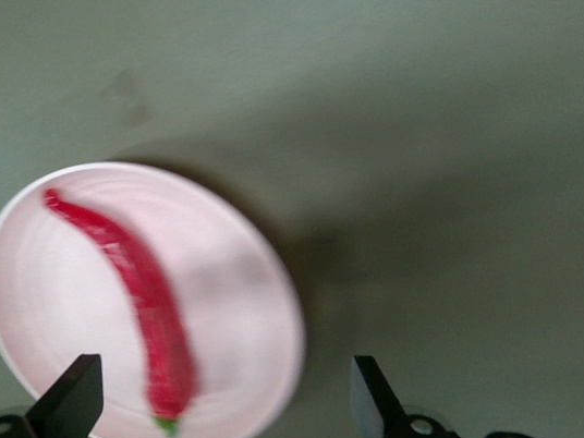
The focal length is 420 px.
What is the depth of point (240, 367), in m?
0.261
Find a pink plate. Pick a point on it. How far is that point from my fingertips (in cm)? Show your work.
Where the fingertips would meet: at (228, 364), depth ≈ 16.4 cm
Pink plate: at (23, 299), depth ≈ 27.1 cm
Ahead = object depth - fingertip depth = 27.1 - 16.4 = 10.7 cm
Right of the fingertips ≈ -13.9 cm
Down from the fingertips ≈ -0.2 cm
Straight-line distance = √(ahead² + right² + down²) = √(10.7² + (-13.9)² + (-0.2)²) = 17.5 cm
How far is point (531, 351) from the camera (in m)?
0.240
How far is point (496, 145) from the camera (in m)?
0.211
